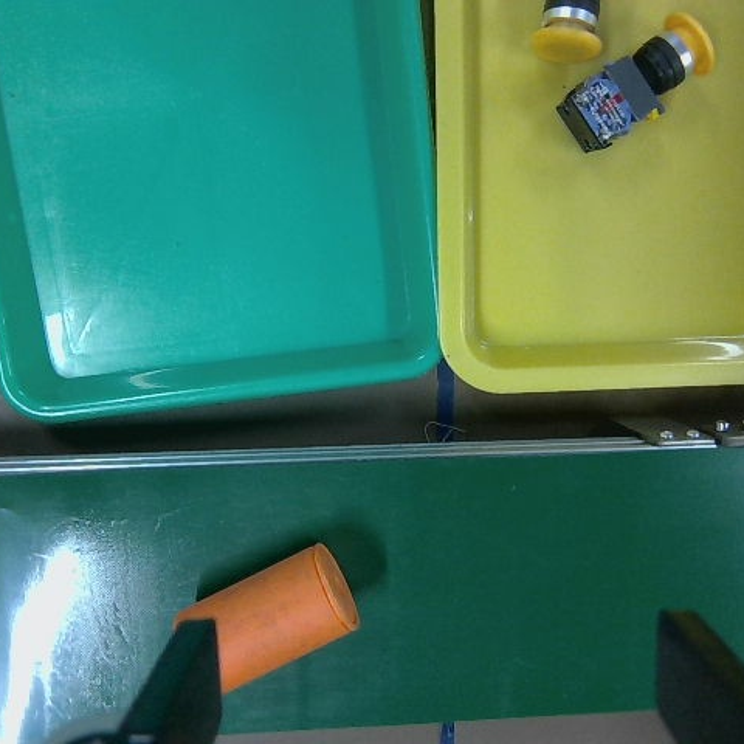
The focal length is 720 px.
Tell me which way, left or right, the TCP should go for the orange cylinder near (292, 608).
Left.

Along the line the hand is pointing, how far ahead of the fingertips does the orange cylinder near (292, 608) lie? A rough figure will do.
184mm.

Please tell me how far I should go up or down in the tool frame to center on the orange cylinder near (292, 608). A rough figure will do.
74mm down.

